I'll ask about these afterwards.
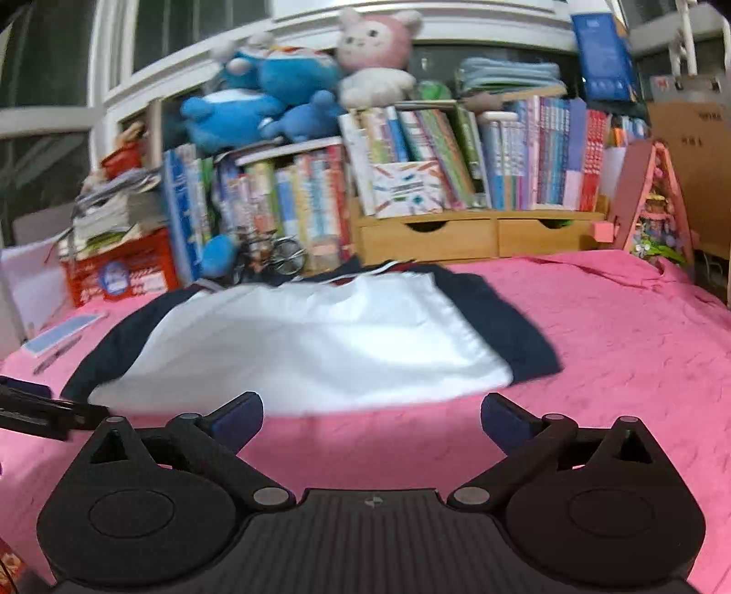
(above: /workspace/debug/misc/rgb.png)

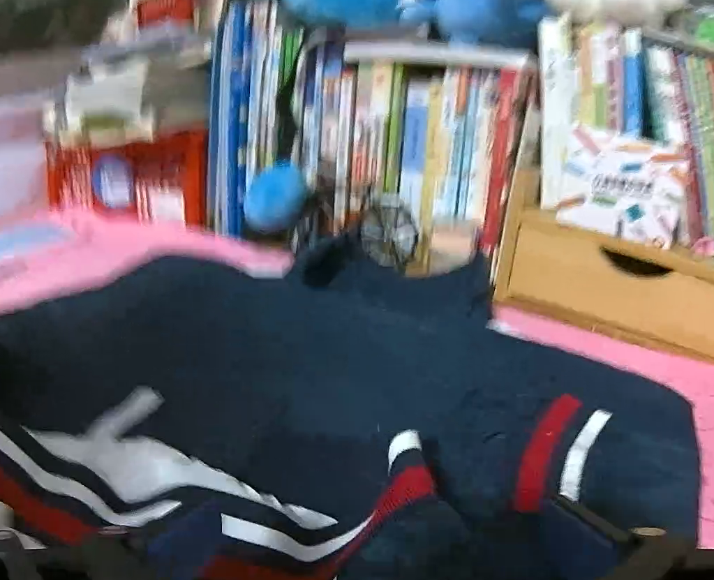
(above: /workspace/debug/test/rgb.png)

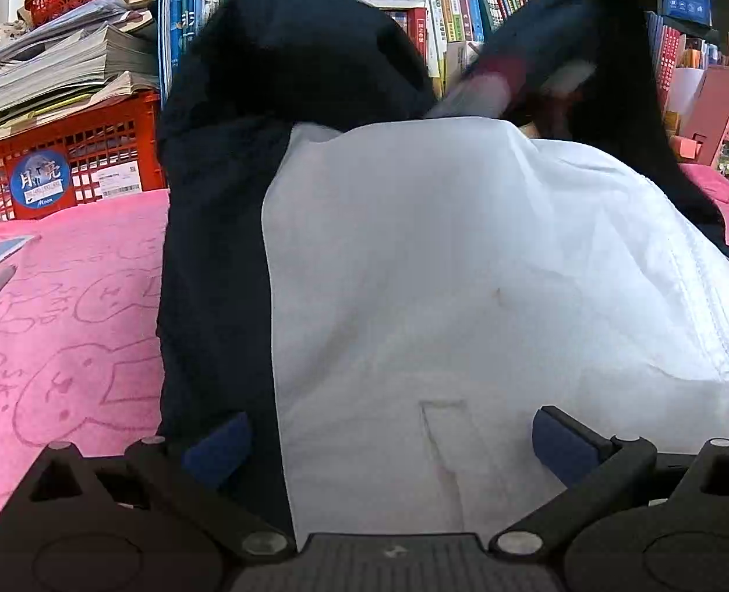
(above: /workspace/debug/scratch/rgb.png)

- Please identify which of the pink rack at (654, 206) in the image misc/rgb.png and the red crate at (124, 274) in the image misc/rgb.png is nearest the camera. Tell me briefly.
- The pink rack is nearer.
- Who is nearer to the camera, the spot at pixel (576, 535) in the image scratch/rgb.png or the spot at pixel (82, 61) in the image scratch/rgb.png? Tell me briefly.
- That's the spot at pixel (576, 535) in the image scratch/rgb.png.
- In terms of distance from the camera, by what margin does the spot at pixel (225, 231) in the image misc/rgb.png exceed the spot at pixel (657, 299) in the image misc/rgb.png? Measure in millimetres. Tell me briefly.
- About 230 mm.
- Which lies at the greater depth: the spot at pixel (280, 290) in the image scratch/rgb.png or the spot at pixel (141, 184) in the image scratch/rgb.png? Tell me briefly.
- The spot at pixel (141, 184) in the image scratch/rgb.png.
